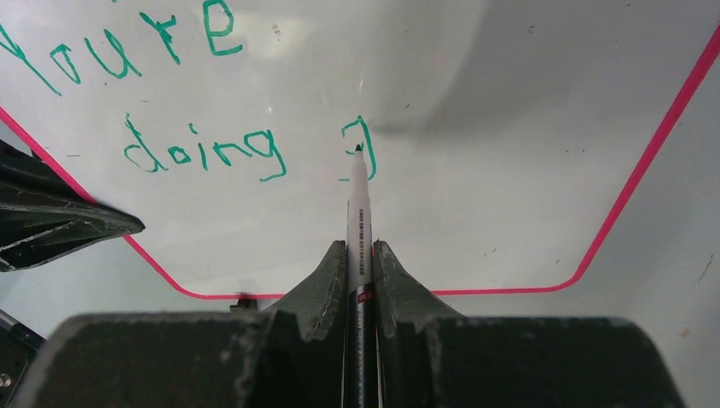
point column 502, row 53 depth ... 16.0 centimeters
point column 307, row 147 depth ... 20.5 centimeters
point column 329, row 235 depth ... 26.5 centimeters
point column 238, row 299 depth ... 34.4 centimeters
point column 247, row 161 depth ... 21.5 centimeters
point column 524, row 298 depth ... 32.6 centimeters
